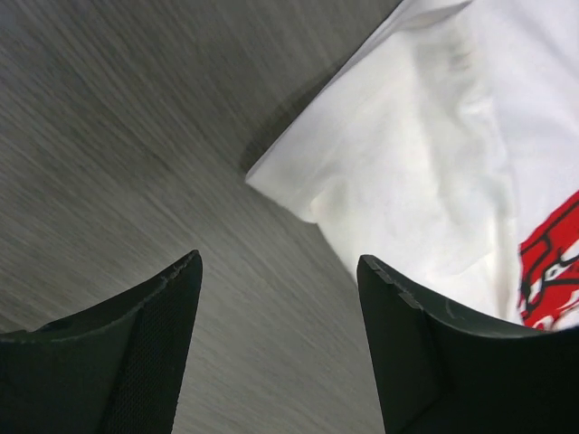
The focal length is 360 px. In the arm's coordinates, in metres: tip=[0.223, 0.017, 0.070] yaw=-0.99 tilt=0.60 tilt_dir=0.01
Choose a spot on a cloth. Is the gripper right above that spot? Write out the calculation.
Cloth: pixel (431, 162)
Where the gripper would land: (246, 214)
Gap right in the picture ≈ 0.114 m
Gap up in the picture ≈ 0.023 m
Picture right, in the arm's axes = (cos(yaw), sin(yaw)) = (cos(-0.99), sin(-0.99)) = (0.549, -0.836)
Picture up, in the arm's axes = (-sin(yaw), cos(yaw)) = (0.836, 0.549)
Move = gap right × picture right + gap up × picture up = 0.114 × (0.549, -0.836) + 0.023 × (0.836, 0.549) = (0.082, -0.083) m
Target = tip + move = (0.223, 0.017) + (0.082, -0.083) = (0.305, -0.066) m
Distance to move = √(0.082² + (-0.083)²) = 0.117 m
Lined up (within 0.02 m)? 0.117 ≥ 0.02, so no
